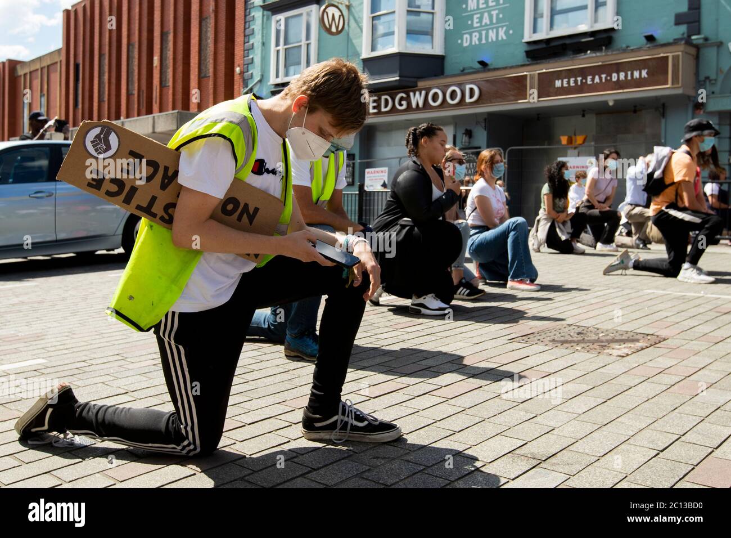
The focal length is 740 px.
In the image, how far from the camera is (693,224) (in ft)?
29.6

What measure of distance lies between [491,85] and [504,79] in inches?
15.9

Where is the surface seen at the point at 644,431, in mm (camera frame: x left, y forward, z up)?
(-1327, 3518, -771)

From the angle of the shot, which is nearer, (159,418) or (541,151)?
(159,418)

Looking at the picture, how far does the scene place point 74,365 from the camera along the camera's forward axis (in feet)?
16.0

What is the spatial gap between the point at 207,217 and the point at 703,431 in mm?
2512

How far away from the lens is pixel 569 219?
533 inches

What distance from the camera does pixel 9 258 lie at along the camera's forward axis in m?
10.0

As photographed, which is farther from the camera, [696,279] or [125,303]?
[696,279]

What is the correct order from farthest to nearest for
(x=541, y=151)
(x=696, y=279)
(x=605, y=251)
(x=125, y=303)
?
(x=541, y=151) > (x=605, y=251) > (x=696, y=279) > (x=125, y=303)

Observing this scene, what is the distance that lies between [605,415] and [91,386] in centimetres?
289

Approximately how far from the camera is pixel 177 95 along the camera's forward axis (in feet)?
104

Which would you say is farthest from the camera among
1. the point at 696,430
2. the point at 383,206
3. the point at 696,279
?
the point at 383,206

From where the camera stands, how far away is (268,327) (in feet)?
18.1

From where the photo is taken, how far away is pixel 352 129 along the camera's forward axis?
3.02 metres

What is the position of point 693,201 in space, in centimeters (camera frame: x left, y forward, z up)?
(-405, 913, 84)

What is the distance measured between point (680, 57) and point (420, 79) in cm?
759

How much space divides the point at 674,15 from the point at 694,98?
184 cm

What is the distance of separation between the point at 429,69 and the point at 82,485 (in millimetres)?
19665

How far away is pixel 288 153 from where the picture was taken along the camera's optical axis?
3.10 metres

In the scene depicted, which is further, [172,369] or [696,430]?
[696,430]

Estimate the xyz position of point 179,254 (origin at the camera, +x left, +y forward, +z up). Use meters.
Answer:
(0.70, 2.80, 0.06)

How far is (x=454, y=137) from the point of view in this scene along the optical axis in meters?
21.0
